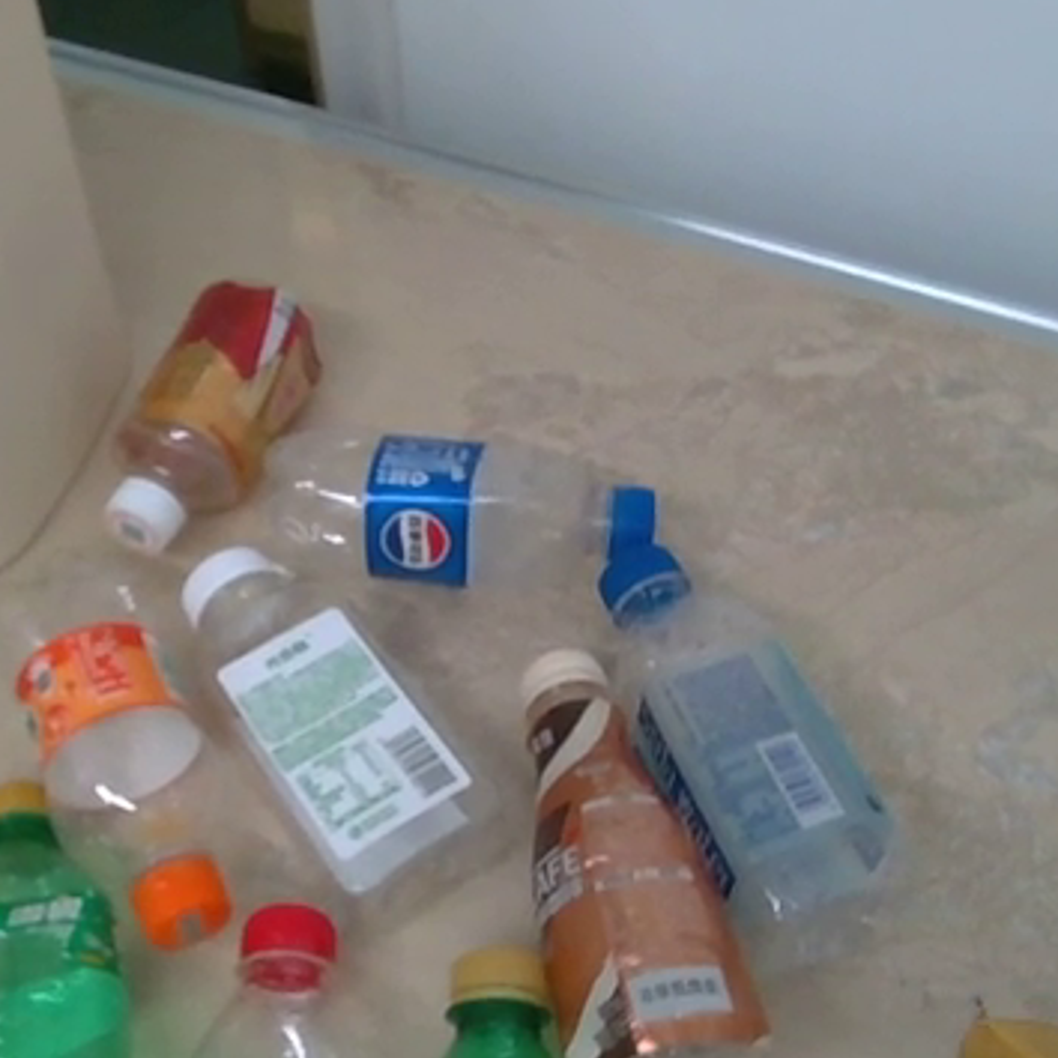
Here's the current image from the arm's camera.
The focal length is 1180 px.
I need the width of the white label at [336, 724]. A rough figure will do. About 5 cm
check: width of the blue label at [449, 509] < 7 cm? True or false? True
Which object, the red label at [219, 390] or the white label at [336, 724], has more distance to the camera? The red label
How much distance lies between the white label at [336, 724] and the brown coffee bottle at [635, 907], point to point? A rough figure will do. About 13 cm
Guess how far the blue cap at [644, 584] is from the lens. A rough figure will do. About 44 cm
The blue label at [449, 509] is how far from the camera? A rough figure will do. About 46 cm
